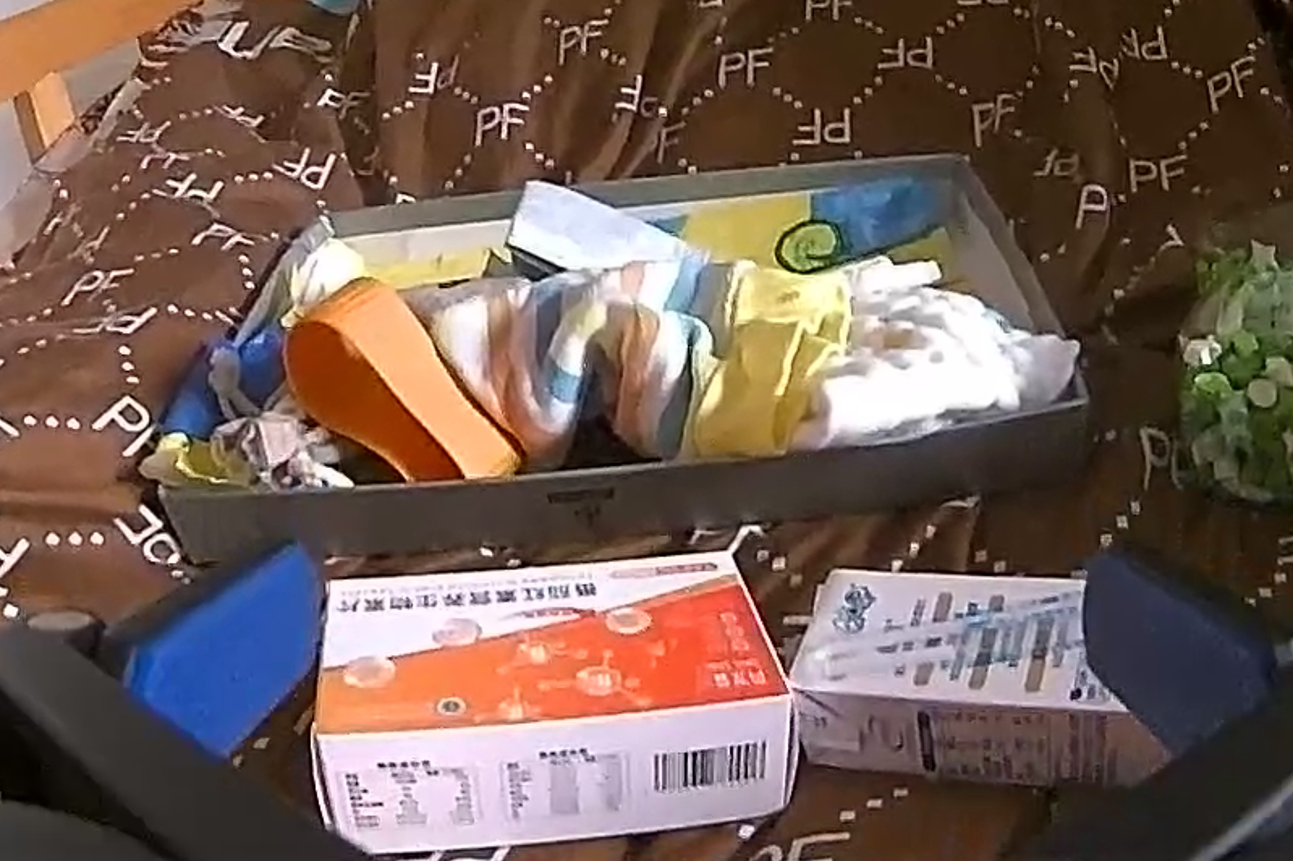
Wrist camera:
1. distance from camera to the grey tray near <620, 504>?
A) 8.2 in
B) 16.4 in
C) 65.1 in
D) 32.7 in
B)
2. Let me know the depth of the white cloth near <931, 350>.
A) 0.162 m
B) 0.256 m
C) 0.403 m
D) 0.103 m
C)
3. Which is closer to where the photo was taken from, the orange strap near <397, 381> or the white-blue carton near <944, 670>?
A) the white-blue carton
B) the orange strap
A)
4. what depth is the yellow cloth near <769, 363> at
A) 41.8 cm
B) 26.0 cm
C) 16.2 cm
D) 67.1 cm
A)
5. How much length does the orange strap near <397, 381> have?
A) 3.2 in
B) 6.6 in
A)
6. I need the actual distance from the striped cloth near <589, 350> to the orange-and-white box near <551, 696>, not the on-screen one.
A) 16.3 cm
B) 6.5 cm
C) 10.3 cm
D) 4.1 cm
A)
